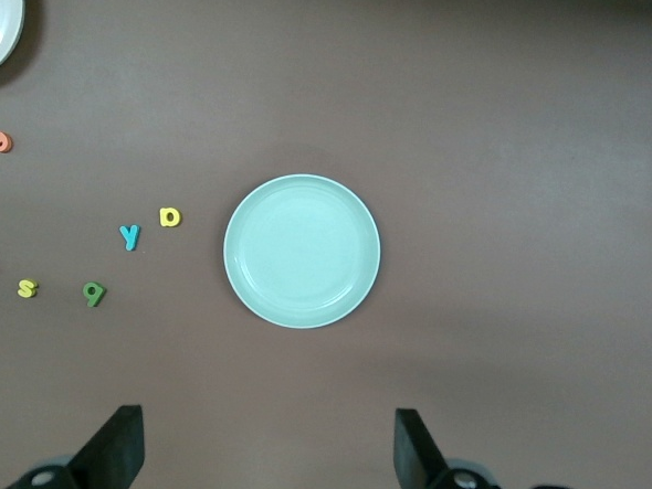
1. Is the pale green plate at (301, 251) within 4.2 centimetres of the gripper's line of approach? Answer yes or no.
yes
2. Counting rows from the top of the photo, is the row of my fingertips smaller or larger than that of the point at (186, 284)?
The row number is larger for the fingertips.
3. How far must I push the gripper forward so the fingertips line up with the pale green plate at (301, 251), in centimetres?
About 40.4 centimetres, forward only.
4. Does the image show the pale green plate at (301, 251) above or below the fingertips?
In the image, the pale green plate at (301, 251) is above the fingertips.
